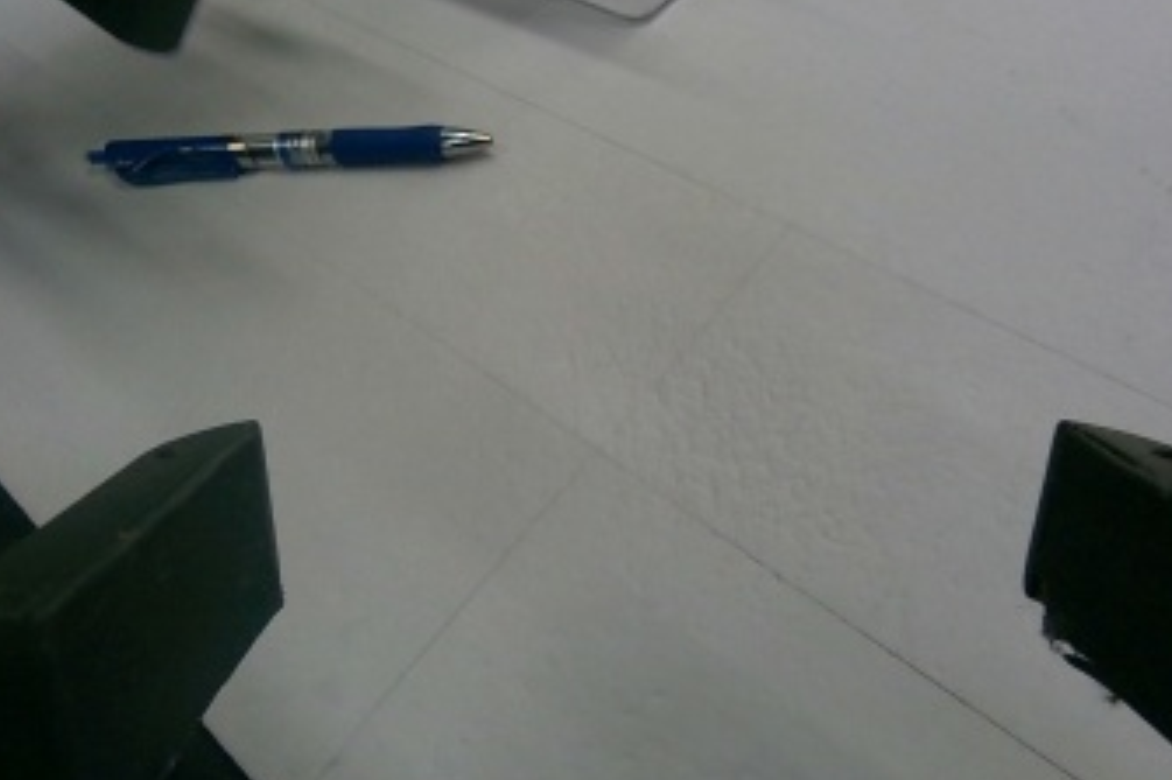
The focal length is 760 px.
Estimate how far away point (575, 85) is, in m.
0.27
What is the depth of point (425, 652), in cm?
17.8
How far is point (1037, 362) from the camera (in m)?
0.20
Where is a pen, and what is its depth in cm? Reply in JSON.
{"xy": [155, 162], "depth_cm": 26.5}
